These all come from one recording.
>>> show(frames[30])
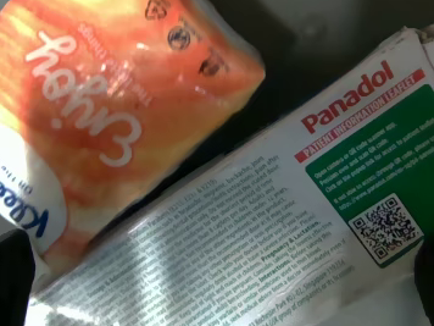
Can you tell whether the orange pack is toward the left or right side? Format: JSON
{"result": "left"}
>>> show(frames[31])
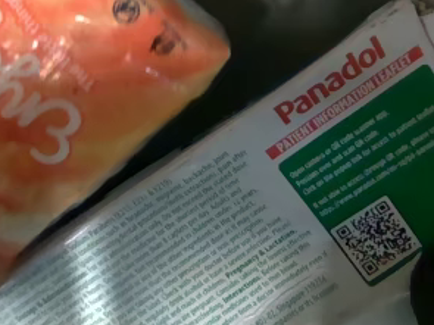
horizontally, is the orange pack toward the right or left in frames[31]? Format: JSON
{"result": "left"}
